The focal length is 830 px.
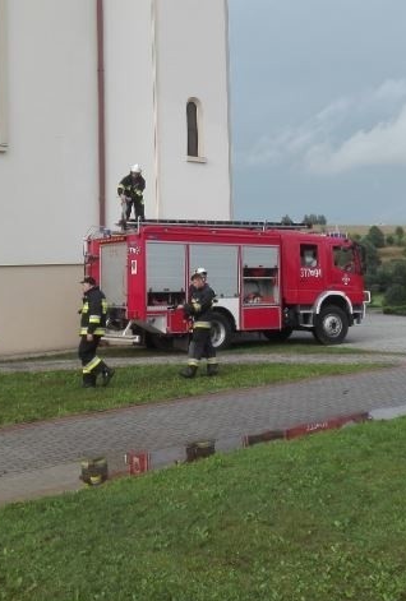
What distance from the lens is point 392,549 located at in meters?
4.87

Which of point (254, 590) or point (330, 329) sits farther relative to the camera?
point (330, 329)

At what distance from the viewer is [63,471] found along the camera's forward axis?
756 cm

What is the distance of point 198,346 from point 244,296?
17.0ft

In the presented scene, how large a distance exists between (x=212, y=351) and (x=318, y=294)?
6.35 metres

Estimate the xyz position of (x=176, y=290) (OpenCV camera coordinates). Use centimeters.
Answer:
(-53, -21, 1708)

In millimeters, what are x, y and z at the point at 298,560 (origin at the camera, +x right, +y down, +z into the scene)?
(536, 1459, 4767)

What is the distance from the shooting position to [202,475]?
22.0 ft

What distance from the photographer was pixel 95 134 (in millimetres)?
19704

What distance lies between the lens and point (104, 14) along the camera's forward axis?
65.1 ft

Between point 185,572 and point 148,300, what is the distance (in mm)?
12140

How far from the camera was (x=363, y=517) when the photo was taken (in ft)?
17.9

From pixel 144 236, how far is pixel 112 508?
11.1 m

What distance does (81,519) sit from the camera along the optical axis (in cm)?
566

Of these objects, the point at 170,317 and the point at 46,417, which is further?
the point at 170,317

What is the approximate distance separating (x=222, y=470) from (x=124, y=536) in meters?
1.66

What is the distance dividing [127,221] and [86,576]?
12.8 m

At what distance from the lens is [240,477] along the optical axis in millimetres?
6511

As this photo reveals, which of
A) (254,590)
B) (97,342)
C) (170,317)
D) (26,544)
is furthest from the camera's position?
(170,317)

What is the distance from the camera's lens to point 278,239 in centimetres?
1895

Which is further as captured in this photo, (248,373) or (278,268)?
(278,268)

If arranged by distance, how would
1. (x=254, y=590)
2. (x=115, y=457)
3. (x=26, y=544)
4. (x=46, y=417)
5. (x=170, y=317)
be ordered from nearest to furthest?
1. (x=254, y=590)
2. (x=26, y=544)
3. (x=115, y=457)
4. (x=46, y=417)
5. (x=170, y=317)

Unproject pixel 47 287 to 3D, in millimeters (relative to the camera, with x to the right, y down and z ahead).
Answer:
(-3438, -290, 18614)
